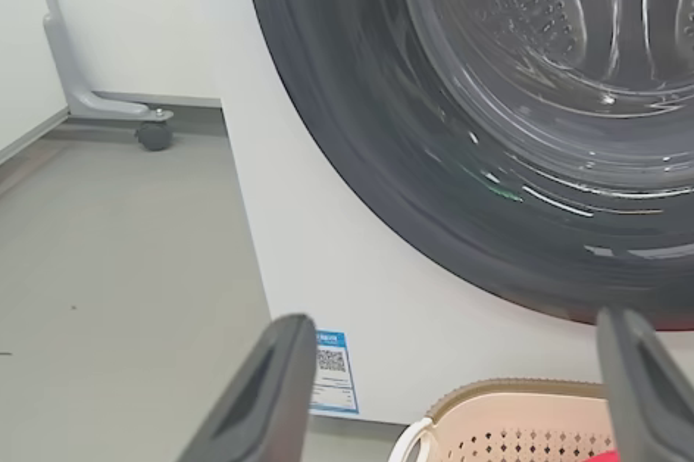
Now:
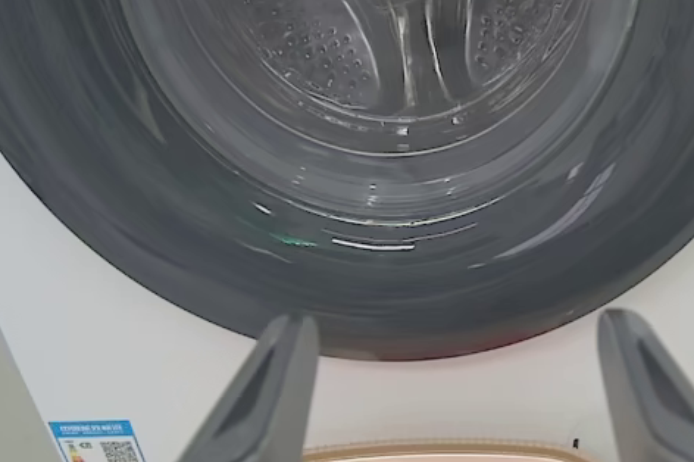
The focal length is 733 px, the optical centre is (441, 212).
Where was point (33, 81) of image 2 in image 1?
[315, 28]
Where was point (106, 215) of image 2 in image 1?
[358, 150]
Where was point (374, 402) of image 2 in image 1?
[565, 348]
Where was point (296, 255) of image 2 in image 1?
[518, 202]
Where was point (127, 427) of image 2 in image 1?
[341, 339]
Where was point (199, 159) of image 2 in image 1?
[440, 108]
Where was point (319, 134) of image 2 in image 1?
[545, 94]
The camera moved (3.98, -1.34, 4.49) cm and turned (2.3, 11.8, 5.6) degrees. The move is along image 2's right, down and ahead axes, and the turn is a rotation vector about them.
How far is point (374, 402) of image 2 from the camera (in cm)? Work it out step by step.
Same point in image 1: (565, 348)
Lens distortion: small
Without the rotation = (565, 348) rotated by (-2.3, -11.8, -5.6) degrees = (427, 371)
Parallax in x = 427 - 374 = 53 px
Pixels from centre = 427 - 441 = -14 px
Depth = (focal length · move right - pixels from centre · move ahead) / parallax = (733 · 3.98 - (-14) · 4.49) / 53 = (2917.34 - (-62.86)) / 53 = 2980.2 / 53 = 56.2 cm
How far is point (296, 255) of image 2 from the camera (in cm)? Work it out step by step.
Same point in image 1: (518, 202)
Lens distortion: small
Without the rotation = (518, 202) rotated by (-2.3, -11.8, -5.6) degrees = (367, 231)
Parallax in x = 367 - 296 = 71 px
Pixels from centre = 367 - 441 = -74 px
Depth = (focal length · move right - pixels from centre · move ahead) / parallax = (733 · 3.98 - (-74) · 4.49) / 71 = (2917.34 - (-332.26)) / 71 = 3249.6 / 71 = 45.8 cm
